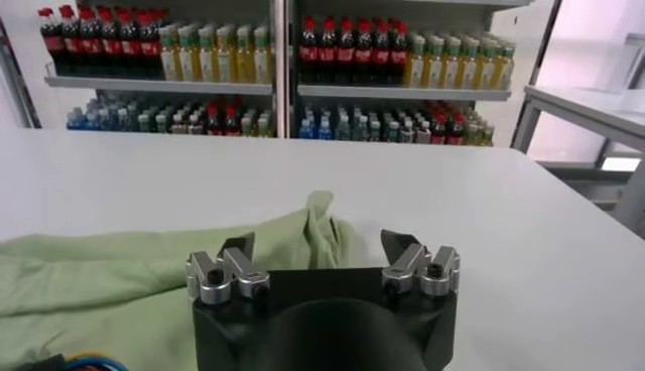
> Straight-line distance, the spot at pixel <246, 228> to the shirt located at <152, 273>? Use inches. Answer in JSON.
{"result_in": 3.9}
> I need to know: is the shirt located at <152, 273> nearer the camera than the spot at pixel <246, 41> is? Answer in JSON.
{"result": true}
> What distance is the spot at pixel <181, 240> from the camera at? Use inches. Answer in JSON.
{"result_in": 13.1}
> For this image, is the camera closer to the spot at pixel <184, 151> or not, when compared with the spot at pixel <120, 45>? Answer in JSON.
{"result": true}
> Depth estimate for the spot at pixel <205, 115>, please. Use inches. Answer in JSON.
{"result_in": 58.0}
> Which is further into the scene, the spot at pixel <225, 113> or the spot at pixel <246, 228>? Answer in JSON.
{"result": "spot at pixel <225, 113>"}
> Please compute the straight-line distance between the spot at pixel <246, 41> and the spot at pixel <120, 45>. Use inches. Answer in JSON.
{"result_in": 19.1}
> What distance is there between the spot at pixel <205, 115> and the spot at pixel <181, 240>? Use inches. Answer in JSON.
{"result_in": 49.7}
